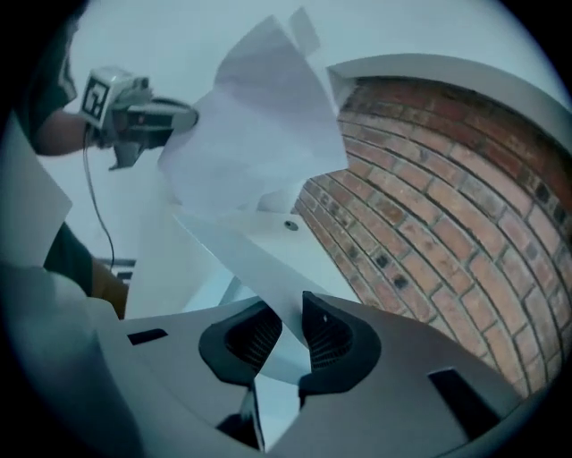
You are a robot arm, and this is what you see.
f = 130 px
How far into the scene is the point at (267, 165), counting from the camera? In centimeters, please. A rough figure will do. Return JSON.
Answer: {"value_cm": 18}
Distance of the point at (414, 183) from the lens? In centimeters, please. A rough figure will do. Return JSON.
Answer: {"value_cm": 27}
how far away is the point at (214, 284) from the camera in this shot
In centimeters, please. A rough figure will do. Return JSON.
Answer: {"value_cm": 29}
Does the camera see the point at (390, 122) at a greater distance than the point at (308, 186)? Return JSON.
Answer: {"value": false}
Looking at this photo, what's the depth of the point at (383, 284)? In centimeters, please. A rough figure will do. Return JSON.
Answer: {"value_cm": 33}
What's the camera depth reading for the point at (222, 220)? In centimeters, please. A rough figure will do. Return JSON.
Answer: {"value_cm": 45}
